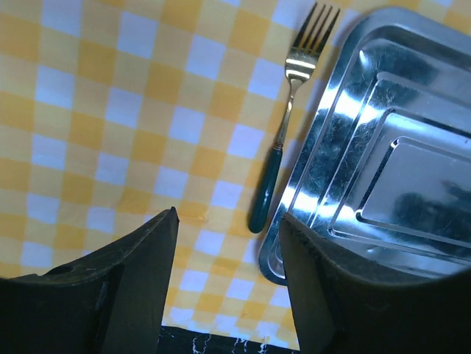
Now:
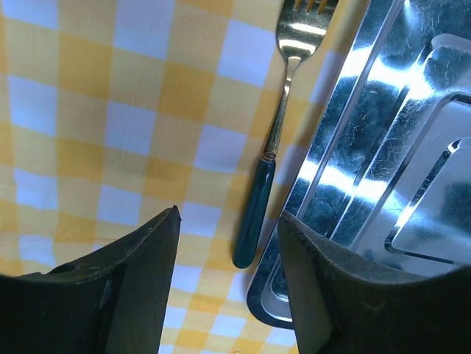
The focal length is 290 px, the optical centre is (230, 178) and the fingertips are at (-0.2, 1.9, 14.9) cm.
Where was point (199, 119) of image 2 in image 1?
[233, 120]
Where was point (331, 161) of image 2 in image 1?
[318, 152]
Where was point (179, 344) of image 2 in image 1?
[198, 308]
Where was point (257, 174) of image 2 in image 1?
[270, 159]
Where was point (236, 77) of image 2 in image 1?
[259, 93]
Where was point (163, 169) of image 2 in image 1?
[205, 156]
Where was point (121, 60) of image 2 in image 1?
[186, 80]
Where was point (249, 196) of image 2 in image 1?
[263, 176]
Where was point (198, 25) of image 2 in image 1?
[238, 61]
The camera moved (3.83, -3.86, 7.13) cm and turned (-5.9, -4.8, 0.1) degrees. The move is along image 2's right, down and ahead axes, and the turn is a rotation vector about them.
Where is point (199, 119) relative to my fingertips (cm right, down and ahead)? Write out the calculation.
Same point in image 1: (233, 120)
Lens distortion: small
With the camera's turn undone = (233, 120) rotated by (5.9, 4.8, -0.1) degrees = (258, 88)
Shift in x = 258 − 199 = 59 px
Pixels from centre = 258 − 230 = 28 px
Depth = (focal length × move right − pixels from centre × move ahead) ÷ shift = (290 × 3.83 − 28 × 7.13) ÷ 59 = (1110.7 − 199.64) ÷ 59 = 911.06 ÷ 59 = 15.4 cm
Right of the camera = (x − centre x) × depth ÷ focal length = (199 − 230) × 15.4 ÷ 290 = -1.6 cm
Down from the camera = (y − centre y) × depth ÷ focal length = (119 − 178) × 15.4 ÷ 290 = -3.1 cm
Offset = (right, down, depth) − fingertips = (-1.6, -3.1, 15.4) − (-0.2, 1.9, 14.9) = (-1.4, -5.0, 0.5) cm
Would the fingertips close on that exact spot? no
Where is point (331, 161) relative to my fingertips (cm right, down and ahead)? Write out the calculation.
Same point in image 1: (318, 152)
Lens distortion: small
With the camera's turn undone = (318, 152) rotated by (5.9, 4.8, -0.1) degrees = (347, 120)
Shift in y = 120 − 161 = -41 px
Pixels from centre = 120 − 178 = -58 px
Depth = (focal length × move down − pixels from centre × move ahead) ÷ shift = (290 × (-3.86) − (-58) × 7.13) ÷ (-41) = (-1119.4 − (-413.54)) ÷ (-41) = -705.86 ÷ (-41) = 17.2 cm
Right of the camera = (x − centre x) × depth ÷ focal length = (331 − 230) × 17.2 ÷ 290 = 6.0 cm
Down from the camera = (y − centre y) × depth ÷ focal length = (161 − 178) × 17.2 ÷ 290 = -1.0 cm
Offset = (right, down, depth) − fingertips = (6.0, -1.0, 17.2) − (-0.2, 1.9, 14.9) = (6.2, -2.9, 2.3) cm
Would the fingertips close on that exact spot? no
